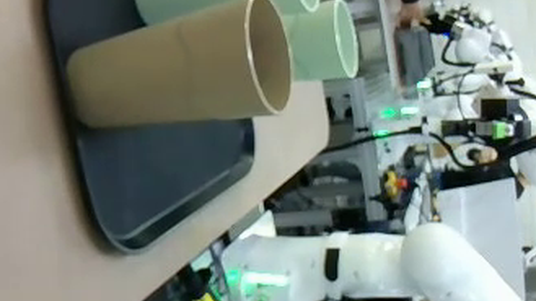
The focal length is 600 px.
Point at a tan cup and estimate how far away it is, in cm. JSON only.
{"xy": [217, 62], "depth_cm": 37.3}
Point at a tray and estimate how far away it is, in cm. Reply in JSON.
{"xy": [149, 176], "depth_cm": 53.5}
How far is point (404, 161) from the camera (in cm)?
251.9
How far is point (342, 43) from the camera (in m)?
0.630
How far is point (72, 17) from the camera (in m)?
0.449
